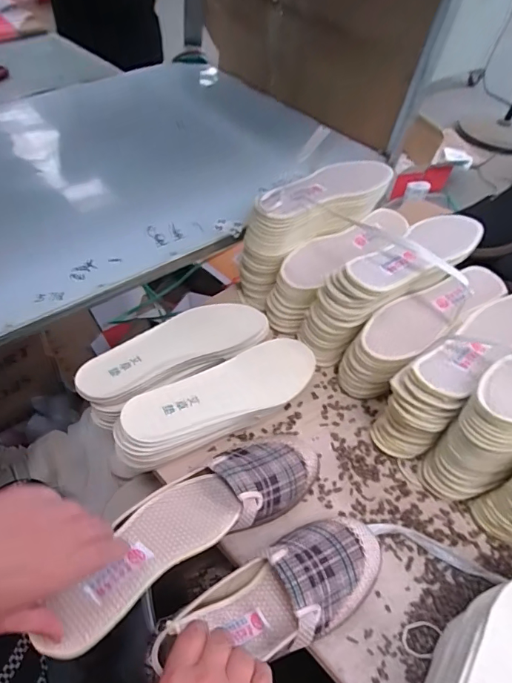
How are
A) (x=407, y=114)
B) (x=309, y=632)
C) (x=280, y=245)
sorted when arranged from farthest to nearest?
(x=407, y=114), (x=280, y=245), (x=309, y=632)

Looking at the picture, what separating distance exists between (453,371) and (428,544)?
17.9 centimetres

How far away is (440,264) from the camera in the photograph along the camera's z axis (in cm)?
57.0

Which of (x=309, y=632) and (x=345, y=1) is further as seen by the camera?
(x=345, y=1)

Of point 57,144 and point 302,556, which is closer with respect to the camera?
point 302,556

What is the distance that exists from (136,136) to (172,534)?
996mm

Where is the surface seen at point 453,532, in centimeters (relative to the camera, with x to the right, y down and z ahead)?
(20.5, 20.9, 48.3)

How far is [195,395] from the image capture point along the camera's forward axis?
1.616 ft

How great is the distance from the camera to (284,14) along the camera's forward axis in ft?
2.833

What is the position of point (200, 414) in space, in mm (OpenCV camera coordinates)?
(-64, 84, 476)

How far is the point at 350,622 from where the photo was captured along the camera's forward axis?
398 mm

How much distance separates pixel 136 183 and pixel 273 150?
0.372 m

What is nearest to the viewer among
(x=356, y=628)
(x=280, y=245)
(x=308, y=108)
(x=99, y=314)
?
(x=356, y=628)

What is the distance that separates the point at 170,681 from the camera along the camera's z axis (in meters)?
0.246

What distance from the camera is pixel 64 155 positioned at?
1099mm

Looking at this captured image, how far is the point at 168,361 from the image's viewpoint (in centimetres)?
51.5

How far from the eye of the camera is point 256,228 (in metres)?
0.617

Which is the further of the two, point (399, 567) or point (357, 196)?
point (357, 196)

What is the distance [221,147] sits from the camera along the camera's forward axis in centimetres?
116.1

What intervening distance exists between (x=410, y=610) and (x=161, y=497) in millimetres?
263

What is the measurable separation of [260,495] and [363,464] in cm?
16.5

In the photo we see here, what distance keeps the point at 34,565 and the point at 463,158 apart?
2.284 meters

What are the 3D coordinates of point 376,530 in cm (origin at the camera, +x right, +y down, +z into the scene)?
(12.1, 20.0, 45.7)
